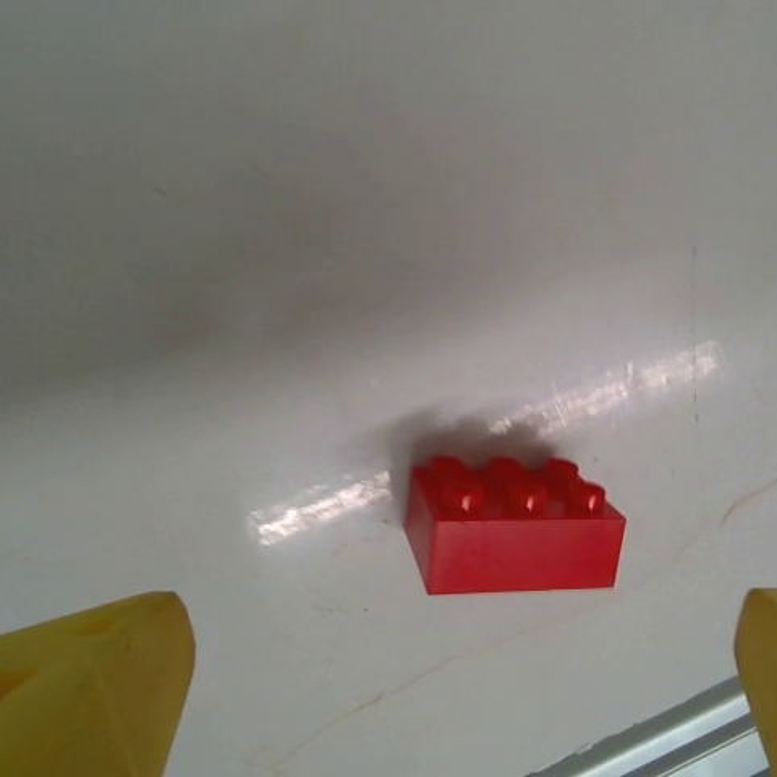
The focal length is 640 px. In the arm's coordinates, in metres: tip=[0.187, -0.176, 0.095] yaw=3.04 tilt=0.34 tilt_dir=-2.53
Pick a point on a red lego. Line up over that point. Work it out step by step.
Red lego: at (504, 525)
Going straight down, the gripper lands at: (385, 457)
Error right in the picture ≈ 0.022 m
Error up in the picture ≈ -0.009 m
Picture right, in the arm's axes = (cos(yaw), sin(yaw)) = (cos(3.04), sin(3.04)) = (-0.995, 0.101)
Picture up, in the arm's axes = (-sin(yaw), cos(yaw)) = (-0.101, -0.995)
Move = error right × picture right + error up × picture up = 0.022 × (-0.995, 0.101) + (-0.009) × (-0.101, -0.995) = (-0.021, 0.011) m
Target = tip + move = (0.187, -0.176) + (-0.021, 0.011) = (0.166, -0.165) m
Length of the move = √((-0.021)² + 0.011²) = 0.024 m
Lined up to begin with (within 0.02 m)? 0.024 ≥ 0.02, so no
